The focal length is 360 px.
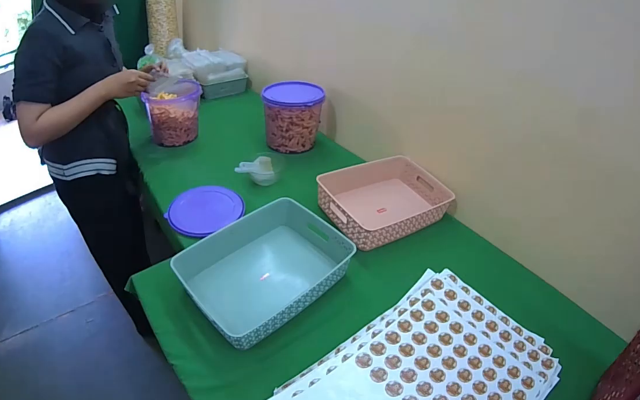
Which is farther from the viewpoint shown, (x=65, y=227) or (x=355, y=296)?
(x=65, y=227)

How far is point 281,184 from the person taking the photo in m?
1.00

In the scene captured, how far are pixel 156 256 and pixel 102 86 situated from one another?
0.72 metres

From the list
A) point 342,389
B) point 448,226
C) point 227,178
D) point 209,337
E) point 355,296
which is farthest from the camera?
point 227,178

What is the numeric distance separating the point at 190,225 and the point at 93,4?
64.6cm

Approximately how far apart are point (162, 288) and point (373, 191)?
0.66m

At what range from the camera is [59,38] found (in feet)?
2.13

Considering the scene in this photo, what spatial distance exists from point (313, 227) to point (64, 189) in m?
0.75

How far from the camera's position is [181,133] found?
3.711ft

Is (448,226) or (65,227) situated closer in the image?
(448,226)

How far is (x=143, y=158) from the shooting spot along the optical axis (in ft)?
3.53

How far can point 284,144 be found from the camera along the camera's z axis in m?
1.15

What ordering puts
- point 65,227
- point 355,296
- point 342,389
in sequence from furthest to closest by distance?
point 65,227
point 355,296
point 342,389

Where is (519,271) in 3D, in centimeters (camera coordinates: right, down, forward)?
(49.6, 17.8, 77.6)

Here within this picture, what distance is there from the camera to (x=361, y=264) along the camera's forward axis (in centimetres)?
78.8

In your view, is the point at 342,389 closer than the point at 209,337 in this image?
Yes

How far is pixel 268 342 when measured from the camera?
0.62 metres

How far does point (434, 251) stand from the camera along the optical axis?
0.82 meters

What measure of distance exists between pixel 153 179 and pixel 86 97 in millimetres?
326

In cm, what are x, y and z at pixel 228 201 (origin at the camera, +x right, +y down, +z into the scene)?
(-23.8, 0.5, 91.2)

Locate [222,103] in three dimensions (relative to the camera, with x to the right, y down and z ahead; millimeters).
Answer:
(-424, -420, 1477)

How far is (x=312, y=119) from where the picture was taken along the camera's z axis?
111.6 cm

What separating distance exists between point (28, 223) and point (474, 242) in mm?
2306
